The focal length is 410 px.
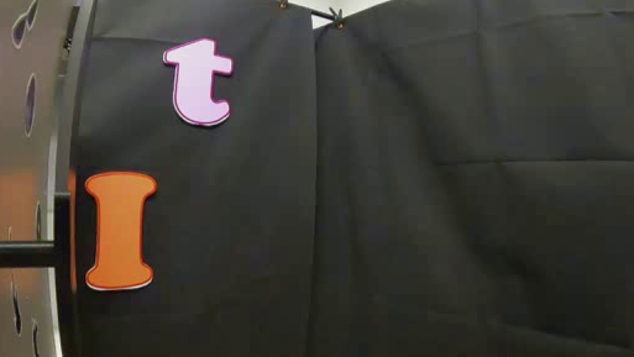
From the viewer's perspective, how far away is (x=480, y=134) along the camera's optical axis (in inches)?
34.56

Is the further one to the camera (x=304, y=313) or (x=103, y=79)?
(x=304, y=313)

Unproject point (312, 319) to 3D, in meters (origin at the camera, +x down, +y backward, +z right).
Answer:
(0.504, -1.185, -0.005)

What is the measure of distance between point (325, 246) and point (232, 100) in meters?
0.576

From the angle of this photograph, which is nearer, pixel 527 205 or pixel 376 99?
pixel 527 205

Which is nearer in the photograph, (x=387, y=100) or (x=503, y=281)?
(x=503, y=281)

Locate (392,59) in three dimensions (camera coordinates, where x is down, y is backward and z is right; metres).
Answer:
(-0.410, -1.137, 0.237)

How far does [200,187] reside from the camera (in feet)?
3.424

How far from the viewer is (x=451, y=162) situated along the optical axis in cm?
93.5

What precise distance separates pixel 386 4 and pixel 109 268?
48.62 inches

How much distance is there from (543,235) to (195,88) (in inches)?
37.85

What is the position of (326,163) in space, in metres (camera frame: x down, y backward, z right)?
(-0.055, -1.275, 0.033)

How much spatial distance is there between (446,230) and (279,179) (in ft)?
1.704

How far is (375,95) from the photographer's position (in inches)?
46.45

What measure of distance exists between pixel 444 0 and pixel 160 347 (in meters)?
1.372

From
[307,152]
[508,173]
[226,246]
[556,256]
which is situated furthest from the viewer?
[307,152]

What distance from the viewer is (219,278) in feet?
3.397

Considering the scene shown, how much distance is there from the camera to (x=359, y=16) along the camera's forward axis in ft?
4.207

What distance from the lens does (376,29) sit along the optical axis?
3.965 feet

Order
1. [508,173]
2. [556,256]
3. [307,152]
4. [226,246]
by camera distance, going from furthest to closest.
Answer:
1. [307,152]
2. [226,246]
3. [508,173]
4. [556,256]

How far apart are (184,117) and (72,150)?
2.162 feet

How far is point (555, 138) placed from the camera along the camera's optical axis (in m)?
0.720

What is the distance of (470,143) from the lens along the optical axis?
0.899 m
